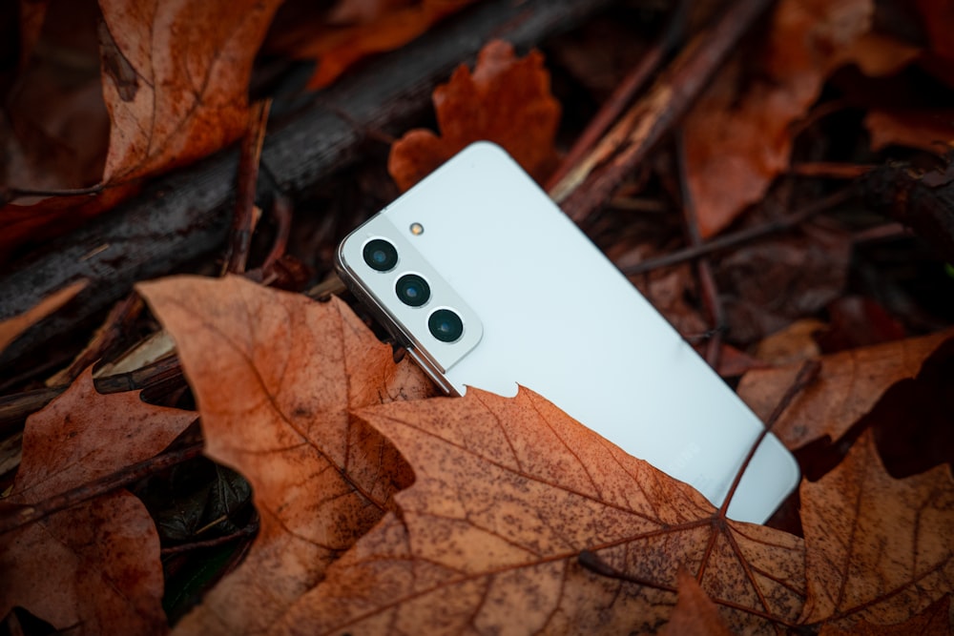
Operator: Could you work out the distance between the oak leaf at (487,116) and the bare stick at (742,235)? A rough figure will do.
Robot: 10 cm
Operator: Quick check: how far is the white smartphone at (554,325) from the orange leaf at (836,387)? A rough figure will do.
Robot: 9 cm
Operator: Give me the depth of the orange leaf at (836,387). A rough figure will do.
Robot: 26 cm
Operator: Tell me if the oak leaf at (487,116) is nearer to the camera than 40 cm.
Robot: yes
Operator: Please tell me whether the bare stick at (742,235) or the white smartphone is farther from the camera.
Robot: the bare stick
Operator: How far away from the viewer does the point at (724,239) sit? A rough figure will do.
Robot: 29 cm
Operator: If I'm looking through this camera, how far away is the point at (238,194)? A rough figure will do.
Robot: 25 cm
